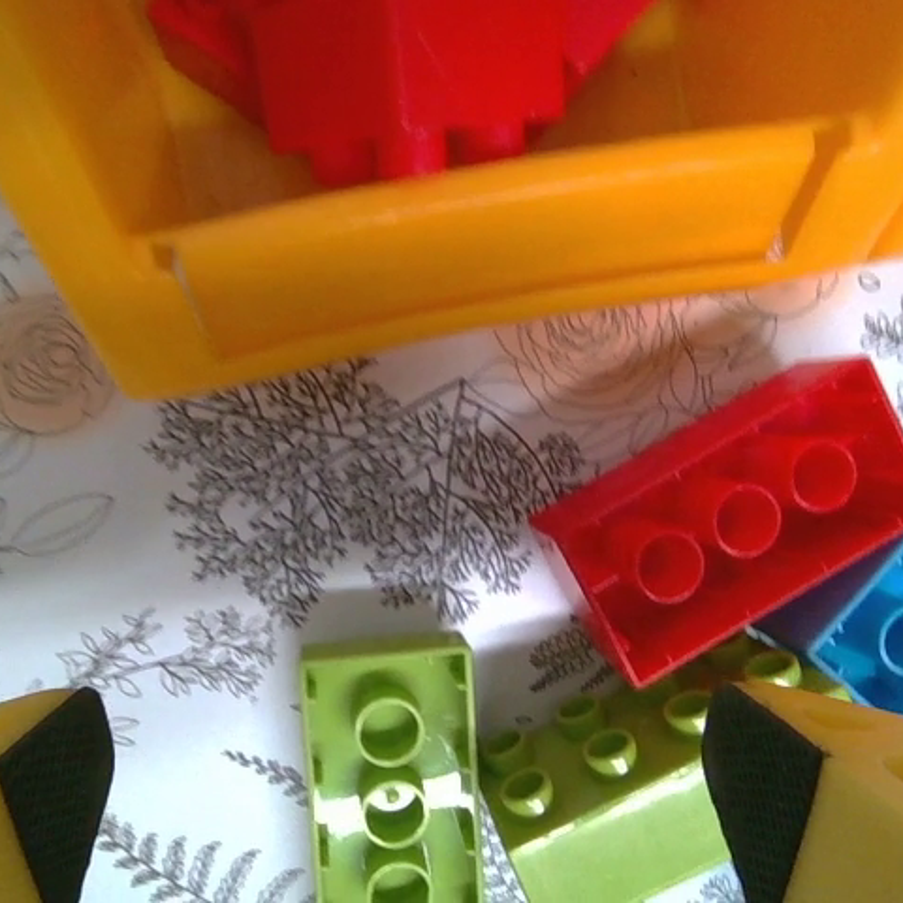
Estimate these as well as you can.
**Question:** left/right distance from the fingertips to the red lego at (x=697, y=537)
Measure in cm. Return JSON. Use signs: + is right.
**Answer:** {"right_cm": 5.2}

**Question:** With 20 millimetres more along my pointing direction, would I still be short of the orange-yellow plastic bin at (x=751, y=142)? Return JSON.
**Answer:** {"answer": true}

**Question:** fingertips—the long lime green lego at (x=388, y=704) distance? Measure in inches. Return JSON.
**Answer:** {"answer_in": 1.6}

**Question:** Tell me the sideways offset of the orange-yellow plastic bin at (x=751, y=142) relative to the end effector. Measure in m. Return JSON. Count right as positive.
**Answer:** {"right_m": 0.048}

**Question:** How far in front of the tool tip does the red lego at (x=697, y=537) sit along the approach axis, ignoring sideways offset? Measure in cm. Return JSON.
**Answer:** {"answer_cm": 4.0}

